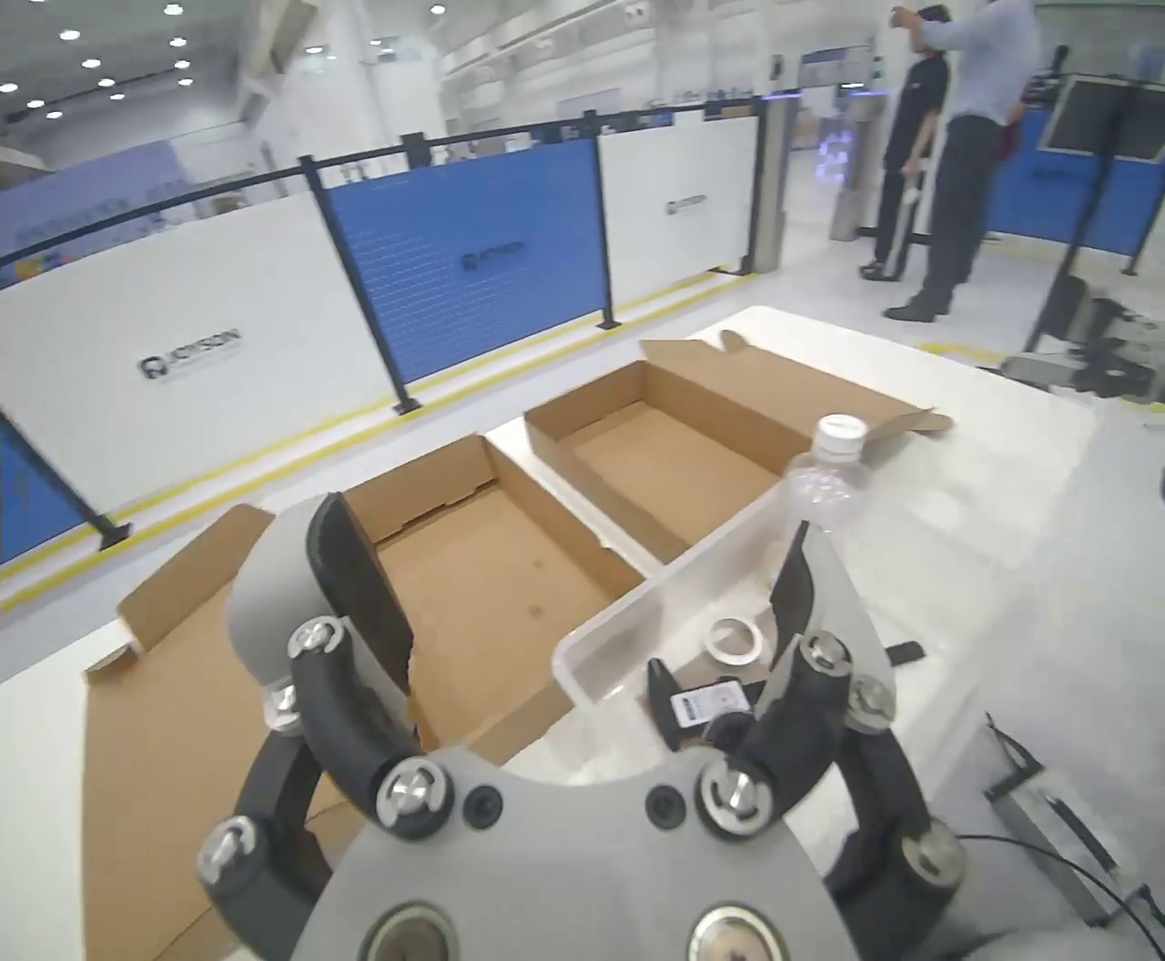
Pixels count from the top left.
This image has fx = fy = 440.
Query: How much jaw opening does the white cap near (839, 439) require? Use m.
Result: 0.031 meters.
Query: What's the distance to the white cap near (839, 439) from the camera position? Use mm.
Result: 284 millimeters.
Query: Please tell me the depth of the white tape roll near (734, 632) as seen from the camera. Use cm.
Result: 38.4 centimeters.
